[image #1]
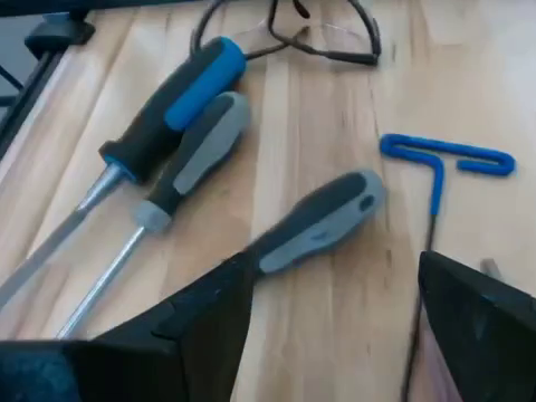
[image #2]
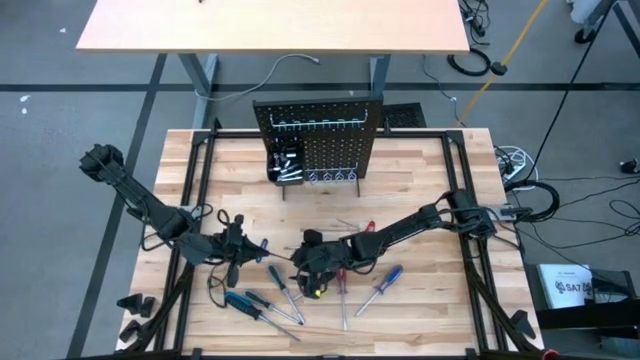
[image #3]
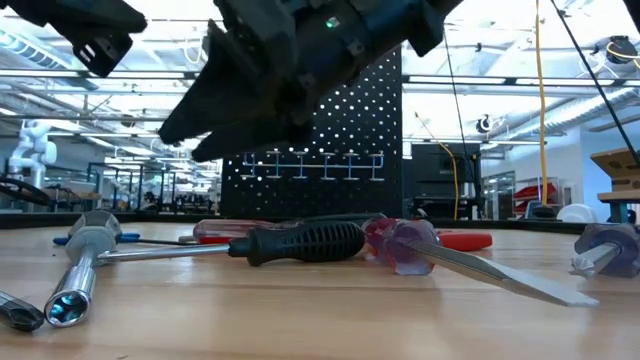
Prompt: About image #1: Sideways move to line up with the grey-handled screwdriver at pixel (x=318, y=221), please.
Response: left 3 mm

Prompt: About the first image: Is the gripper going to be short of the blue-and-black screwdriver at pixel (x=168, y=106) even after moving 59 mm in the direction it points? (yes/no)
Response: yes

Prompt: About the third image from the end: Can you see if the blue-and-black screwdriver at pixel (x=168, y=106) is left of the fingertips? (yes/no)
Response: yes

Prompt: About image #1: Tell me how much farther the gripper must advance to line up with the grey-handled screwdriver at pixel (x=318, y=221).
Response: approx. 65 mm

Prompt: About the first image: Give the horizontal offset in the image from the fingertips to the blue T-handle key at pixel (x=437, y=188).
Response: right 66 mm

